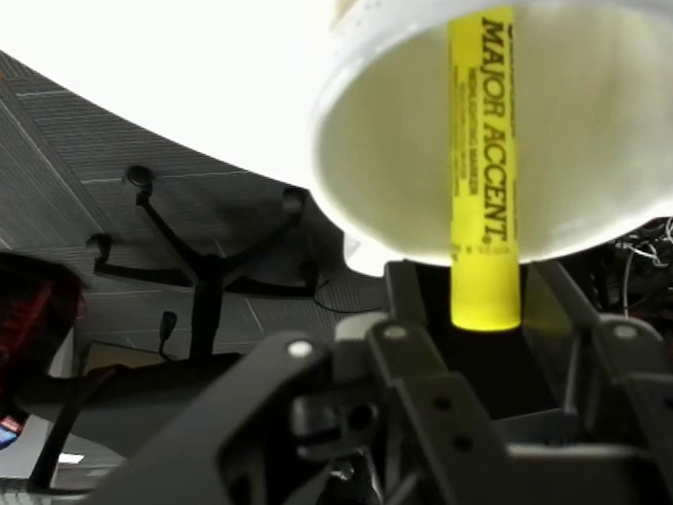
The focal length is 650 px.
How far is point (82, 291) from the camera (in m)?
2.020
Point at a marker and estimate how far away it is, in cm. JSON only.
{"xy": [484, 169], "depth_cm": 15.9}
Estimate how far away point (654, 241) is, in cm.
168.8
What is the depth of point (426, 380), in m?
0.103
